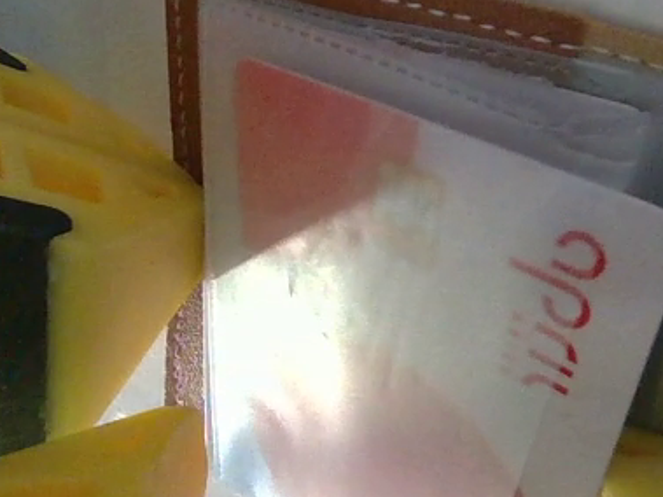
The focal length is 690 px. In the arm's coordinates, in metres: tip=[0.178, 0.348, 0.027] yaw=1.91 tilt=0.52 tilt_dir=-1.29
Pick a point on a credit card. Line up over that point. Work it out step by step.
Credit card: pixel (408, 336)
Where the gripper would land: (382, 428)
Gap right in the picture ≈ 0.003 m
Gap up in the picture ≈ 0.017 m
Picture right, in the arm's axes = (cos(yaw), sin(yaw)) = (cos(1.91), sin(1.91)) = (-0.333, 0.943)
Picture up, in the arm's axes = (-sin(yaw), cos(yaw)) = (-0.943, -0.333)
Move = gap right × picture right + gap up × picture up = 0.003 × (-0.333, 0.943) + 0.017 × (-0.943, -0.333) = (-0.017, -0.003) m
New position = tip + move = (0.178, 0.348) + (-0.017, -0.003) = (0.161, 0.345) m
Distance to move = √((-0.017)² + (-0.003)²) = 0.017 m
Lined up to begin with (within 0.02 m)? 0.017 < 0.02, so yes
